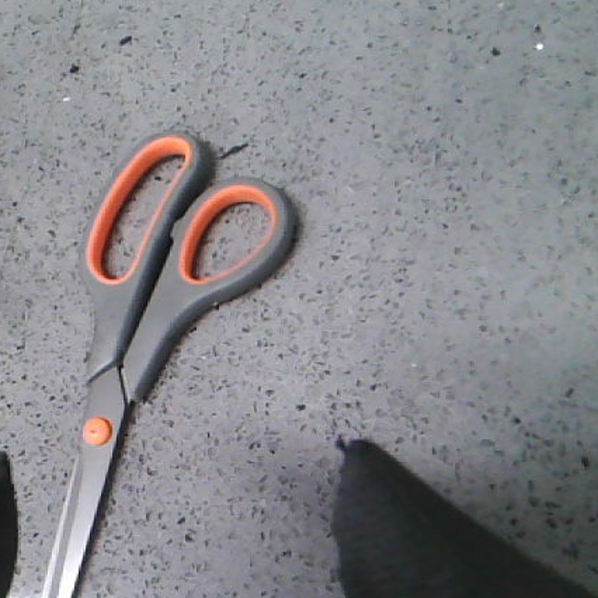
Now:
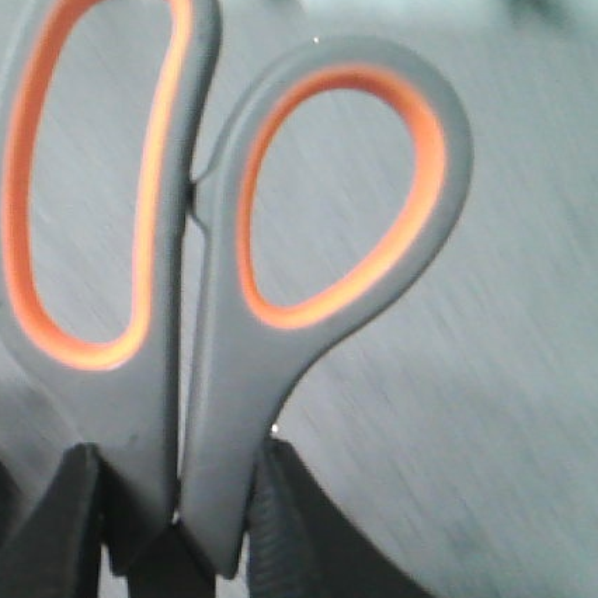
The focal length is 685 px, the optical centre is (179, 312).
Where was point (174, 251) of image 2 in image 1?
moved
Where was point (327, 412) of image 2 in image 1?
[124, 85]
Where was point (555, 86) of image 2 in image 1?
out of view
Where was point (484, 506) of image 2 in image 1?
[258, 128]
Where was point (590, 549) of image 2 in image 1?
[345, 139]
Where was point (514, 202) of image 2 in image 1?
out of view
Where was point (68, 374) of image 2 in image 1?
moved
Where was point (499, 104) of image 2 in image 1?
out of view
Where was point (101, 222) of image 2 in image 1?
out of view
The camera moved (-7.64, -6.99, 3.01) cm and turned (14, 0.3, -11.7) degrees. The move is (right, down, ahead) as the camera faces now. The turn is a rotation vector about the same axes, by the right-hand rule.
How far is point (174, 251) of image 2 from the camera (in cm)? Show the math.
In image 1: it moved, so can't triangulate
Depth by eye ≈ 11.5 cm
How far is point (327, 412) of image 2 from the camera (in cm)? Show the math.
In image 1: (124, 85)
Lens distortion: small
Without the rotation = (124, 85) rotated by (-14, -0.3, 11.7) degrees = (152, 253)
Parallax in x = 152 - 327 = -175 px
Pixels from centre = 152 - 179 = -27 px
Depth = (focal length · move right - pixels from centre · move ahead) / parallax = (685 · (-7.64) - (-27) · 3.01) / (-175) = (-5233.4 - (-81.27)) / (-175) = -5152.13 / (-175) = 29.4 cm
